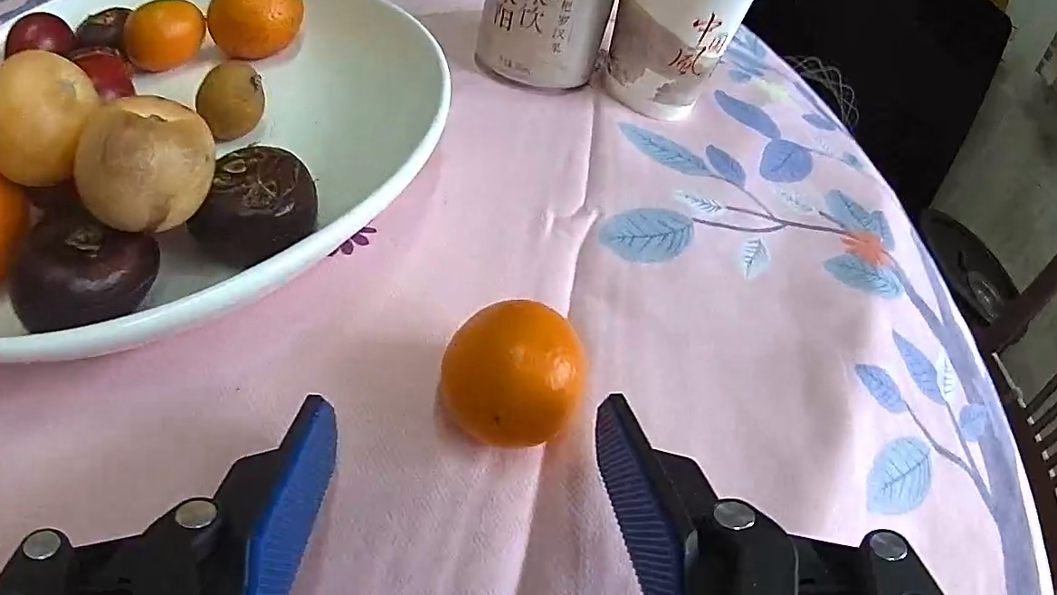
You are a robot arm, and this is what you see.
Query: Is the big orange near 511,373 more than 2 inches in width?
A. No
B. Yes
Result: A
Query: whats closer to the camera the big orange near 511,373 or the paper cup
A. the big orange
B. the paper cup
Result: A
